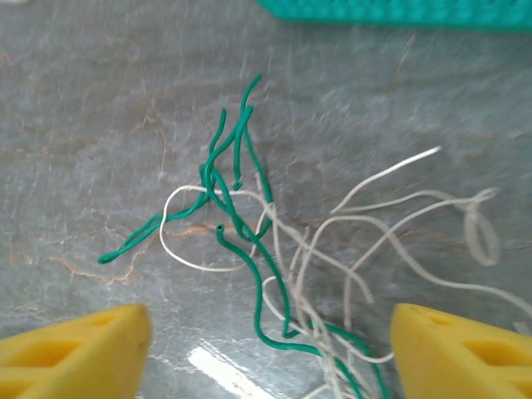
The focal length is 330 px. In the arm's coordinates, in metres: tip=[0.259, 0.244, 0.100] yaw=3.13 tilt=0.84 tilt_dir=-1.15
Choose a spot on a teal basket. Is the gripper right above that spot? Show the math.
Teal basket: at (492, 14)
Going straight down, the gripper lands at: (338, 307)
Error right in the image ≈ 0.085 m
Error up in the image ≈ 0.132 m
Image right, in the arm's axes = (cos(yaw), sin(yaw)) = (cos(3.13), sin(3.13)) = (-1.000, 0.012)
Image up, in the arm's axes = (-sin(yaw), cos(yaw)) = (-0.012, -1.000)
Move = error right × image right + error up × image up = 0.085 × (-1.000, 0.012) + 0.132 × (-0.012, -1.000) = (-0.087, -0.131) m
Goal = tip + move = (0.259, 0.244) + (-0.087, -0.131) = (0.172, 0.113) m
Length of the move = √((-0.087)² + (-0.131)²) = 0.157 m
Lined up (within 0.02 m)? 0.157 ≥ 0.02, so no
